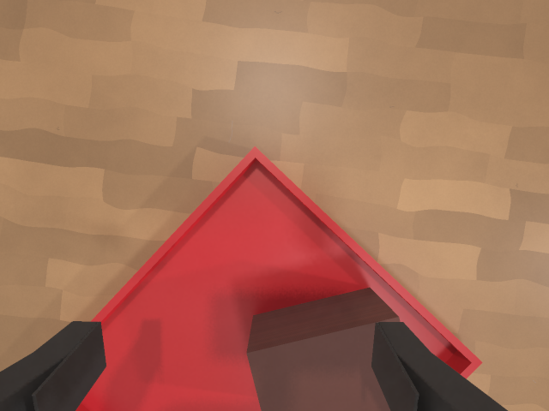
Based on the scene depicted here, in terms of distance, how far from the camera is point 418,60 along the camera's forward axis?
16.6 centimetres

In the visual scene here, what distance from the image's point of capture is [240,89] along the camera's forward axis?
0.166 metres

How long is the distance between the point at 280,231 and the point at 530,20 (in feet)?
0.565

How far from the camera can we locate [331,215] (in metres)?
0.170

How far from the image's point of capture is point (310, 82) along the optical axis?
6.54 inches

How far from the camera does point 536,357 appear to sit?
173mm

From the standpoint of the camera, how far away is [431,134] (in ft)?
0.549

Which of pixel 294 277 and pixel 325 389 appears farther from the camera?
pixel 294 277

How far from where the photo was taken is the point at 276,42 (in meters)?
0.165

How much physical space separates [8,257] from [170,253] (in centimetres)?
9.0

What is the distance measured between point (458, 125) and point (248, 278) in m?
0.139

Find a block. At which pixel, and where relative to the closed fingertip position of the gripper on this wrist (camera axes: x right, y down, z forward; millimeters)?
(319, 354), offset (31, 13, 20)

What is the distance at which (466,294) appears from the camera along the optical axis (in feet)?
0.563

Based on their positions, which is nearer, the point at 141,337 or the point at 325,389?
the point at 325,389

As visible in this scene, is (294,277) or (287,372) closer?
(287,372)

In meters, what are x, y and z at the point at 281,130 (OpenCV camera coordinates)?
(0.004, -0.040, 0.167)

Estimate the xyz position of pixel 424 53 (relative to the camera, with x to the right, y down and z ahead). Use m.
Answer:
(0.079, -0.080, 0.165)

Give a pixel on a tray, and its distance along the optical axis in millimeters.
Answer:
[230,283], 168 millimeters

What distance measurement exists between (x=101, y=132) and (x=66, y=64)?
0.130 feet
